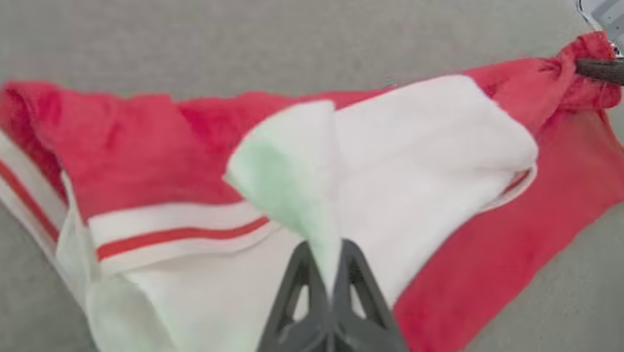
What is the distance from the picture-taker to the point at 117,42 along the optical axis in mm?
220

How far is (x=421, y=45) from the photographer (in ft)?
1.078

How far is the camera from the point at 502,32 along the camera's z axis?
15.56 inches

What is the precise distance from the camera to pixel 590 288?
31.5 cm

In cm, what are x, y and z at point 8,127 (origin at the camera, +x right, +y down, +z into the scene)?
(-10.8, -1.7, 17.8)

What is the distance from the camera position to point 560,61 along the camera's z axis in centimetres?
40.6

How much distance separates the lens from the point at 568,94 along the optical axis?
0.399m

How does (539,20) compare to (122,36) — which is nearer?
(122,36)

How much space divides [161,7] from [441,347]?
0.214 metres

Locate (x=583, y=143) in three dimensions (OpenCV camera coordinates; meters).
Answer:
(0.222, -0.027, 0.394)

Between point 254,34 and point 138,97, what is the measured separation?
0.080 m

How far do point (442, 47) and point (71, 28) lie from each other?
233 millimetres

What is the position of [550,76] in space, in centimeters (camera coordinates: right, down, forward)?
(19.3, -8.1, 39.1)

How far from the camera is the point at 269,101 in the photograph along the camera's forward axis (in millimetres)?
237

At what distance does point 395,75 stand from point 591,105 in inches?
8.85

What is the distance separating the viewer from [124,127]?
192 mm

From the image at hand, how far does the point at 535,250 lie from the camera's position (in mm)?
302

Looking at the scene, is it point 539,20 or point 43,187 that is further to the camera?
point 539,20

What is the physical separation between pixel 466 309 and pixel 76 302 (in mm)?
185
